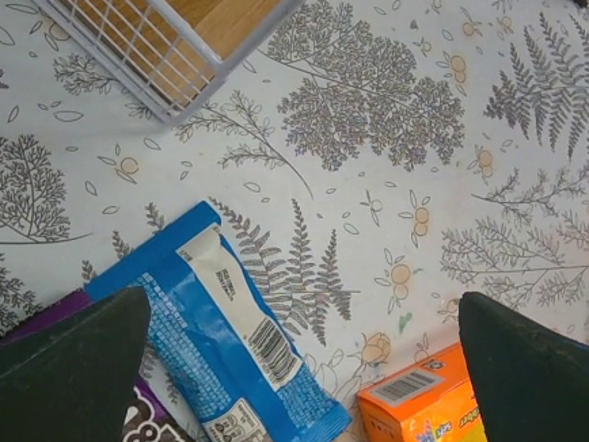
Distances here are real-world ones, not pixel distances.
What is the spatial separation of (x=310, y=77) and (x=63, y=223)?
0.140 metres

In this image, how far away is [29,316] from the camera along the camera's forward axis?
0.220 metres

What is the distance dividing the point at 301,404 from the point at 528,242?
187 mm

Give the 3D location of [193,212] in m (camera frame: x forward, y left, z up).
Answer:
(0.246, 0.046, 0.004)

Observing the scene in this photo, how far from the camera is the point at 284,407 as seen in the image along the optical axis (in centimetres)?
25.2

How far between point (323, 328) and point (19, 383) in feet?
0.668

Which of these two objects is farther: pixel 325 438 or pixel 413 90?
pixel 413 90

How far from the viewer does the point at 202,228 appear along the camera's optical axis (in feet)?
0.785

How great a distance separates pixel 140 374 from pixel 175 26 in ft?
0.500

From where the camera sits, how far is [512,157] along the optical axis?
0.338 metres

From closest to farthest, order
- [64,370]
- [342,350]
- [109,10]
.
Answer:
[64,370], [109,10], [342,350]

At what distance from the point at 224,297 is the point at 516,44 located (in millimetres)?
251

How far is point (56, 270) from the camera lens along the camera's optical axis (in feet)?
0.740

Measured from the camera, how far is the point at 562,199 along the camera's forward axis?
356mm

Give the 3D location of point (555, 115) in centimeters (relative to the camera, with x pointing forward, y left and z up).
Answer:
(35.5, -17.6, 7.1)

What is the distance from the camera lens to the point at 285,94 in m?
0.272

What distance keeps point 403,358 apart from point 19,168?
216mm

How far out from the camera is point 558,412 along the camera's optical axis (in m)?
0.089

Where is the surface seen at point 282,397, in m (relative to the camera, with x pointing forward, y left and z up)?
(0.251, 0.005, -0.084)

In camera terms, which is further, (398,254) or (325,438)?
(398,254)

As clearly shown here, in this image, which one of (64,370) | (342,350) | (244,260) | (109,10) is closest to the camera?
(64,370)

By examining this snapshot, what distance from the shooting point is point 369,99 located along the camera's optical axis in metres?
0.294

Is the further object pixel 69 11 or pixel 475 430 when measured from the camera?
pixel 475 430
